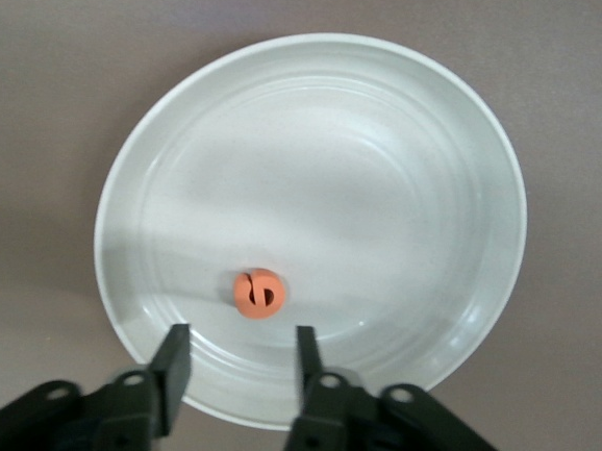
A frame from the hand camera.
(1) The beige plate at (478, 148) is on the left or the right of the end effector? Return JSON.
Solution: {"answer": "right"}
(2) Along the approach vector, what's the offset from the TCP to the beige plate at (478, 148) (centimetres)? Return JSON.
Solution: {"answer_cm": 2.5}
